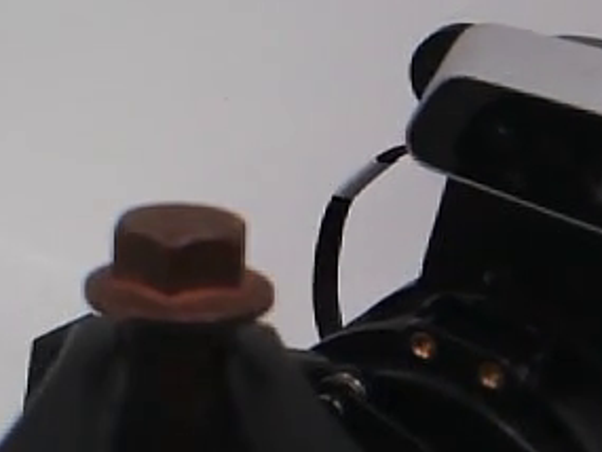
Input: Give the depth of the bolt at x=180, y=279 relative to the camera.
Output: 0.102 meters
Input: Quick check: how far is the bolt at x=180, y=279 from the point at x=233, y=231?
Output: 0.007 meters
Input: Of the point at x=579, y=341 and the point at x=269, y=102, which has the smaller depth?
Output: the point at x=579, y=341
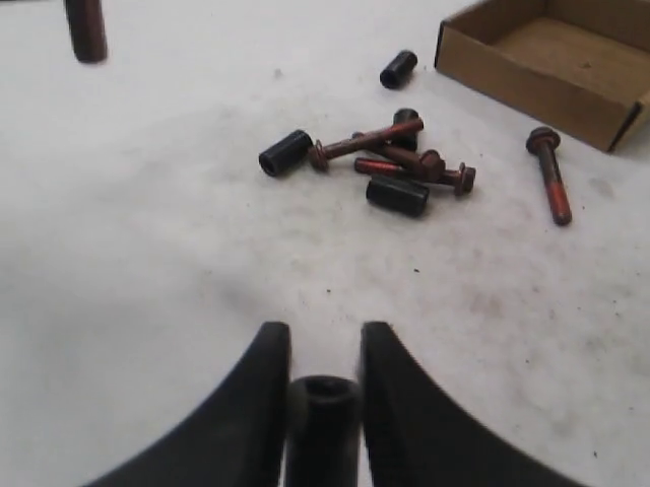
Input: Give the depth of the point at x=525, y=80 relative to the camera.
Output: 0.341 meters
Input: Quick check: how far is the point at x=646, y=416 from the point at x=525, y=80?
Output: 0.220 meters
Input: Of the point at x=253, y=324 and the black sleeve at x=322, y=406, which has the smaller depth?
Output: the black sleeve at x=322, y=406
